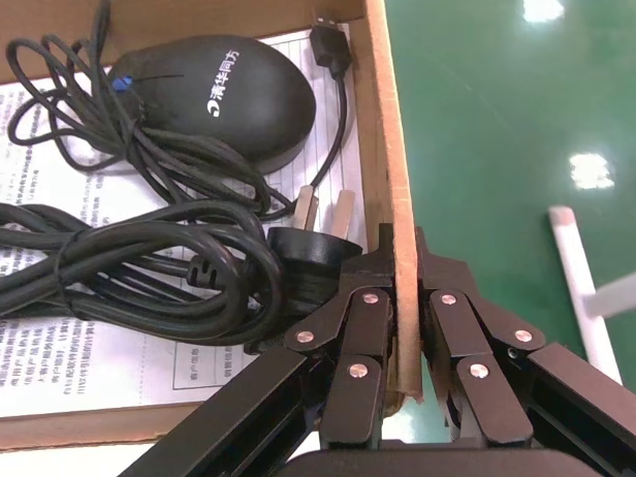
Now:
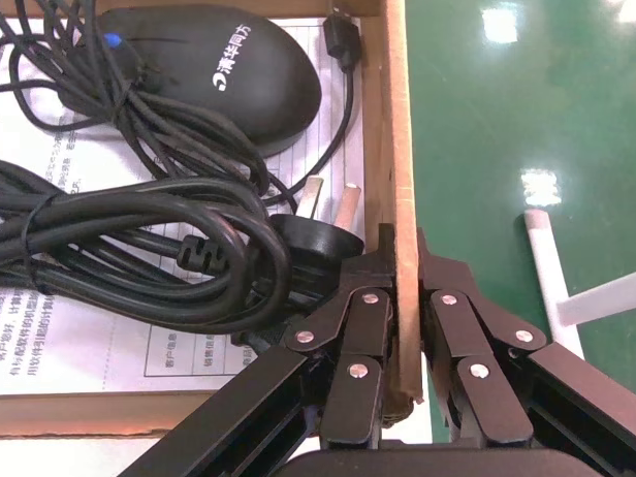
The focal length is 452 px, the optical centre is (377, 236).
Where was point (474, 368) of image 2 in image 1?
on the gripper
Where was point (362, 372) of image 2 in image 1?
on the gripper
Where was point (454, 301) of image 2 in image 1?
on the gripper
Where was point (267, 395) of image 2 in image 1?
on the gripper
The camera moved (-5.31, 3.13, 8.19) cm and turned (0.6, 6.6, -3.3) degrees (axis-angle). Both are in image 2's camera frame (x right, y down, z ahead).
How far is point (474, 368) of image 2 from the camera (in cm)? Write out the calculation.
In image 1: it moves with the camera, so can't triangulate
Estimated depth ≈ 8.8 cm
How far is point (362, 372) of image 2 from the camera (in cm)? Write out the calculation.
In image 1: it moves with the camera, so can't triangulate
Estimated depth ≈ 8.8 cm
